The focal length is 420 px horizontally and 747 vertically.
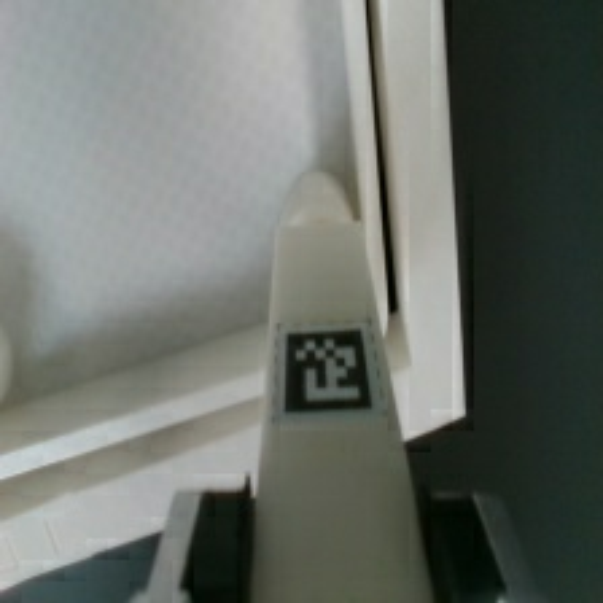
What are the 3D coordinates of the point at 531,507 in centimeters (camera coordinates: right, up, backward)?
(12.5, -6.6, -23.7)

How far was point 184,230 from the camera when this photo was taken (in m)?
0.196

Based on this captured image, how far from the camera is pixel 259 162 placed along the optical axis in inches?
7.49

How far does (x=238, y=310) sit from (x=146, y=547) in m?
0.100

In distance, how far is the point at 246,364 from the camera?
0.192m

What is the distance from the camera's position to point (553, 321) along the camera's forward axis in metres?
0.212

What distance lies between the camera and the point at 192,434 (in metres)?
0.194

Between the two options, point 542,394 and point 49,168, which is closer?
point 49,168

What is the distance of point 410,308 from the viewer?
0.176 meters

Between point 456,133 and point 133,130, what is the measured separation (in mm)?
142

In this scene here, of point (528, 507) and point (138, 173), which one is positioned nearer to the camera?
point (138, 173)

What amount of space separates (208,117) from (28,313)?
103 mm

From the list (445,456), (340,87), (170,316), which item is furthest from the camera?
(445,456)

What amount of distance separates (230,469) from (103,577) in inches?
4.31

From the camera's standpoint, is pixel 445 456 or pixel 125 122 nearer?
pixel 125 122

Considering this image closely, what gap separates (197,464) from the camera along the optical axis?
0.191m

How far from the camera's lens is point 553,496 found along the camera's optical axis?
0.773 feet

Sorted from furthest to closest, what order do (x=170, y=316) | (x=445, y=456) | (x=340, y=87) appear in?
(x=445, y=456) → (x=170, y=316) → (x=340, y=87)

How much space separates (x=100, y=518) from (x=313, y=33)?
0.155 m

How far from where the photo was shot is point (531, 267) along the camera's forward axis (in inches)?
8.08

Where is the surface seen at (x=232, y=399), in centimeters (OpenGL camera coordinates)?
(-3.3, -2.6, -19.2)

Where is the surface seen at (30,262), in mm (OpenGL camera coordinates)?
(-127, 9, -197)

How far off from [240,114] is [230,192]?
2.0 cm
